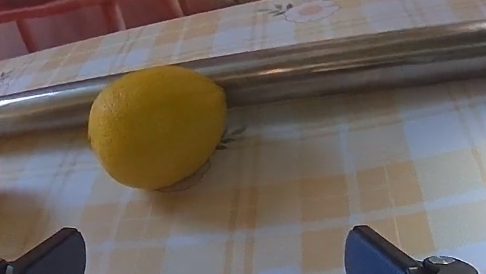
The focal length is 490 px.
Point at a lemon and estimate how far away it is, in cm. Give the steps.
Pixel: (158, 122)
Endpoints: (88, 128), (224, 128)
Span in the image = 224 − 88 = 136 px
Physical span ≈ 6.0 cm
Distance = focal length × physical span ÷ span in the image = 490 × 6.0 ÷ 136 = 21.6 cm
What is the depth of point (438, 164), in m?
0.19
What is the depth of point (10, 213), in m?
0.24
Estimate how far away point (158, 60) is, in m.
0.34
